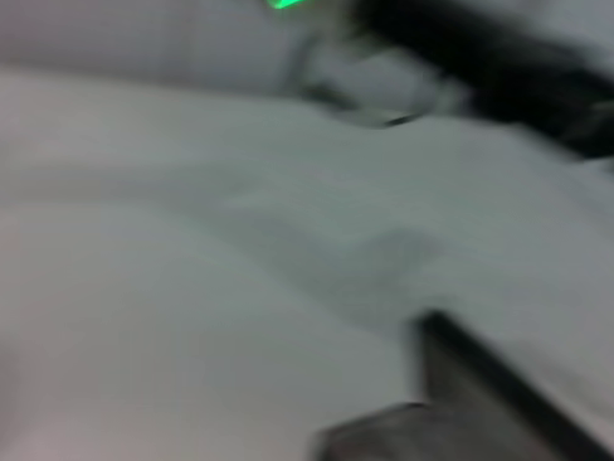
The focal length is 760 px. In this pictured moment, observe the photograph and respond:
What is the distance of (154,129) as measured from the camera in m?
0.728

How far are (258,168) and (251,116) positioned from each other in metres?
0.120

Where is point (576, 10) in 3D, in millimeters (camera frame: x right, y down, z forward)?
(306, -249, 855)

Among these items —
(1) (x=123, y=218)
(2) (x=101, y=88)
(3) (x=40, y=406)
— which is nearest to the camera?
(3) (x=40, y=406)

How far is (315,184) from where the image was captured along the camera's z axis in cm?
69.9

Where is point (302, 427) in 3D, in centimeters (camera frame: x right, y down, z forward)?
(-0.2, 11.1, 43.0)

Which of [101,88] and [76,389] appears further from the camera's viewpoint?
[101,88]

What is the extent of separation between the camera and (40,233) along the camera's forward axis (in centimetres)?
54.4

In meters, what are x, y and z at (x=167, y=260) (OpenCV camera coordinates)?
(-0.098, 0.021, 0.547)

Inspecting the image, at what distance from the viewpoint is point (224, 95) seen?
0.818 m

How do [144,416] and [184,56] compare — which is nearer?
[144,416]

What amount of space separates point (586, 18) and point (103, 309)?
63.1 centimetres

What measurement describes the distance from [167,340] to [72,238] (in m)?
0.124

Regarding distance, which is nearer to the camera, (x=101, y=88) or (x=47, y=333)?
(x=47, y=333)

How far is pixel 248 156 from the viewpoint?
0.720 meters

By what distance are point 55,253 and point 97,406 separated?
0.147m

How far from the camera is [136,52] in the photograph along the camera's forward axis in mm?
801

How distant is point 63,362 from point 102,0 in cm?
44.6

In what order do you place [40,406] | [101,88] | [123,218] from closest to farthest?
1. [40,406]
2. [123,218]
3. [101,88]

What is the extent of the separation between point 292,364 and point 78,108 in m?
0.388

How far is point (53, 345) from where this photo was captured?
451 mm

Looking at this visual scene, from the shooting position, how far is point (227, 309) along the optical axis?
0.512 m

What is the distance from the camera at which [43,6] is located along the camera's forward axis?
2.484ft
